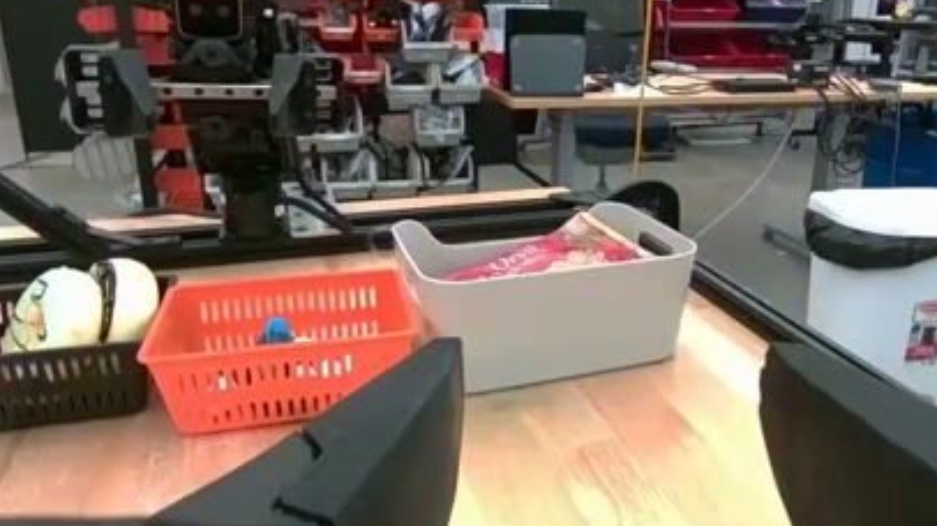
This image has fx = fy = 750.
How wide should I open the fingers to get around the orange basket located at (x=238, y=384)?
[a] 5.6 inches
[b] 8.0 inches
[a]

